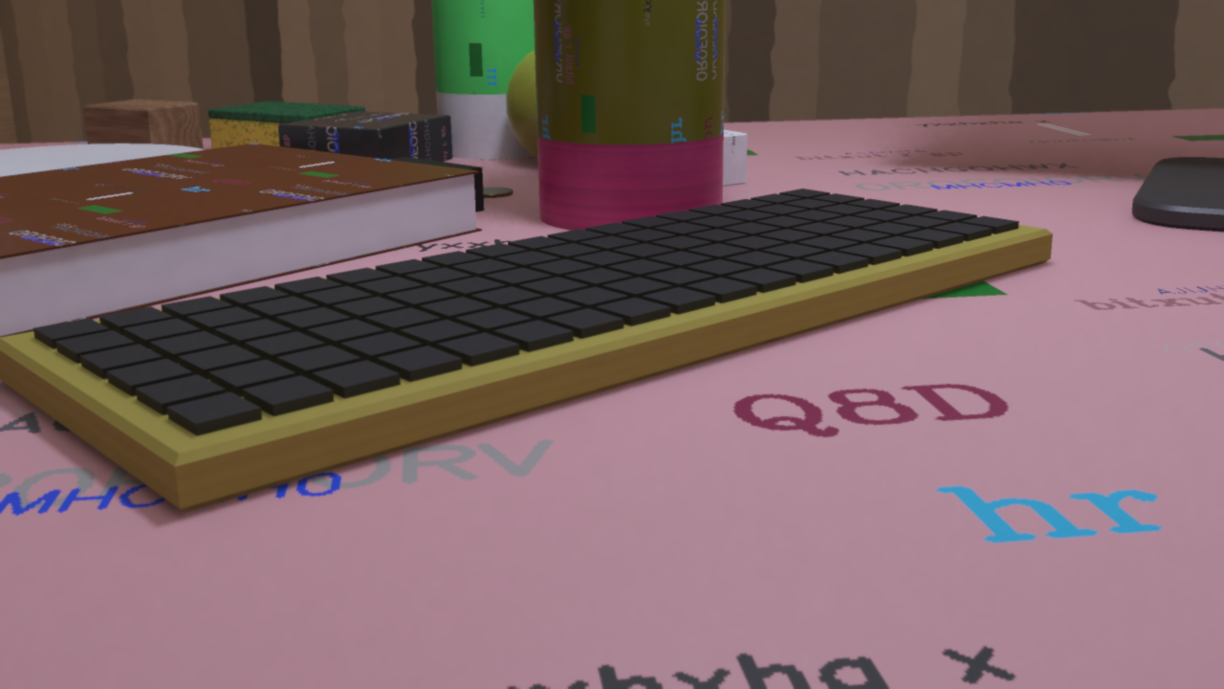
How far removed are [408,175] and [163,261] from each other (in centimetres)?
13.4

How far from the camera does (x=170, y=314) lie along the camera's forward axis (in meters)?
0.39

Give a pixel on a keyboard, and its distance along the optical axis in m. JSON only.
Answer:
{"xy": [480, 333], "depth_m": 0.366}

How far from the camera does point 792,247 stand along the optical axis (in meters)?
0.46

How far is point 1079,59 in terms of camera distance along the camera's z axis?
272.8cm

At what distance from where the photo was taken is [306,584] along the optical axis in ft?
0.82

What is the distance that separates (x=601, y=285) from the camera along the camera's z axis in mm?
414

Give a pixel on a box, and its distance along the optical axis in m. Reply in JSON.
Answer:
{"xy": [373, 135], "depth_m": 0.731}

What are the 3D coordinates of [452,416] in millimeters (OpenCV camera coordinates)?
(-41, 18, 325)

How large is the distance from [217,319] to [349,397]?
0.08 m

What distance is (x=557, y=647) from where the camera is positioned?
0.739 ft

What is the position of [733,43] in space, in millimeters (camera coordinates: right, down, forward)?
(288, -710, 3012)

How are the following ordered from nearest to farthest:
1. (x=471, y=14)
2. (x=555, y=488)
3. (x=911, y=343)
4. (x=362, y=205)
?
(x=555, y=488) < (x=911, y=343) < (x=362, y=205) < (x=471, y=14)

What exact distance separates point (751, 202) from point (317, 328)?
0.24 meters

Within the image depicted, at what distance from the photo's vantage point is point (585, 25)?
0.55m

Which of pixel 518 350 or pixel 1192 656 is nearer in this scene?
pixel 1192 656

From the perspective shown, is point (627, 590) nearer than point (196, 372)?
Yes

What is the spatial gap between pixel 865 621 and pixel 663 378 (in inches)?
5.83

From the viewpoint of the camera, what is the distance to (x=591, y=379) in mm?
354
